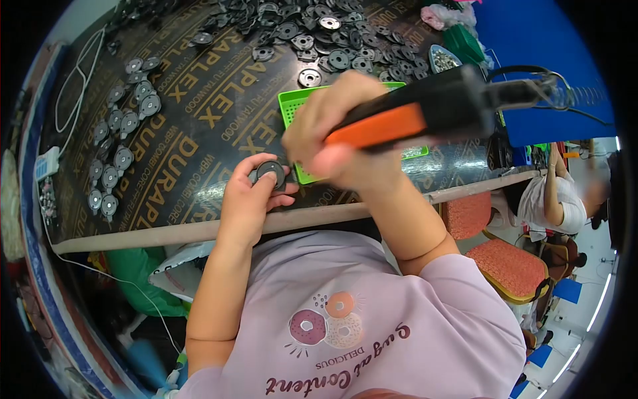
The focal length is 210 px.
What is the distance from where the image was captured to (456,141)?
0.402 meters

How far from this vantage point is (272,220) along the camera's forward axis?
0.314m

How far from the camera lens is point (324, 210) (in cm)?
32.9

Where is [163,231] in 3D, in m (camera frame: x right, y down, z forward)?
(-0.268, 0.055, 0.275)

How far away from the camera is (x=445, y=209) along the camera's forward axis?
2.604 feet

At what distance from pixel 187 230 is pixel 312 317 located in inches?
9.50

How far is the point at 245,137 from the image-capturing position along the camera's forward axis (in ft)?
1.017

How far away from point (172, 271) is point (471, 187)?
3.039 ft

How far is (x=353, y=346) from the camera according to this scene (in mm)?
180

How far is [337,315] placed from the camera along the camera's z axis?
212mm

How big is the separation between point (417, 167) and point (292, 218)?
268mm

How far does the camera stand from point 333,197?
341 mm

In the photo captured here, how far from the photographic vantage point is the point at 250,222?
9.53 inches

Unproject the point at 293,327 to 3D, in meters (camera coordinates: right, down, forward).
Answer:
(-0.028, 0.143, 0.195)

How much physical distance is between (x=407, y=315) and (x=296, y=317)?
0.124 m

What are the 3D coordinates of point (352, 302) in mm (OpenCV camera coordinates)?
(40, 120, 215)
